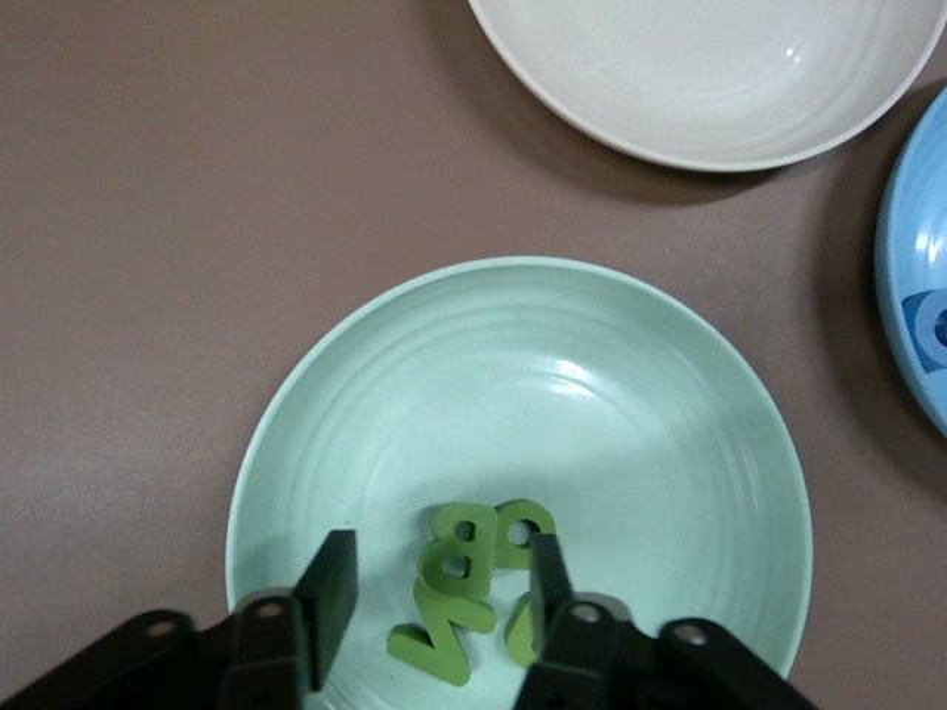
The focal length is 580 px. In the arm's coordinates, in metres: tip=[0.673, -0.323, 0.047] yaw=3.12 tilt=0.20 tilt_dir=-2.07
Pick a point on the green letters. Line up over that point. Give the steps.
Green letters: pixel (469, 580)
Going straight down, the gripper lands at: (439, 546)
Offset right in the image ≈ 0.010 m
Offset up in the image ≈ -0.013 m
Image right, in the arm's axes = (cos(yaw), sin(yaw)) = (cos(3.12), sin(3.12)) = (-1.000, 0.022)
Image up, in the arm's axes = (-sin(yaw), cos(yaw)) = (-0.022, -1.000)
Move = offset right × image right + offset up × image up = 0.010 × (-1.000, 0.022) + (-0.013) × (-0.022, -1.000) = (-0.010, 0.013) m
Goal = tip + move = (0.673, -0.323) + (-0.010, 0.013) = (0.663, -0.310) m
Distance to move = √((-0.010)² + 0.013²) = 0.016 m
Lined up already (within 0.02 m)? 0.016 < 0.02, so yes
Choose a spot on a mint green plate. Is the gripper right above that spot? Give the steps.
Mint green plate: pixel (622, 385)
Going straight down, the gripper lands at: (439, 546)
Offset right in the image ≈ 0.070 m
Offset up in the image ≈ 0.056 m
Image right, in the arm's axes = (cos(yaw), sin(yaw)) = (cos(3.12), sin(3.12)) = (-1.000, 0.022)
Image up, in the arm's axes = (-sin(yaw), cos(yaw)) = (-0.022, -1.000)
Move = offset right × image right + offset up × image up = 0.070 × (-1.000, 0.022) + 0.056 × (-0.022, -1.000) = (-0.071, -0.054) m
Goal = tip + move = (0.673, -0.323) + (-0.071, -0.054) = (0.602, -0.377) m
Distance to move = √((-0.071)² + (-0.054)²) = 0.089 m
Lined up (within 0.02 m)? 0.089 ≥ 0.02, so no
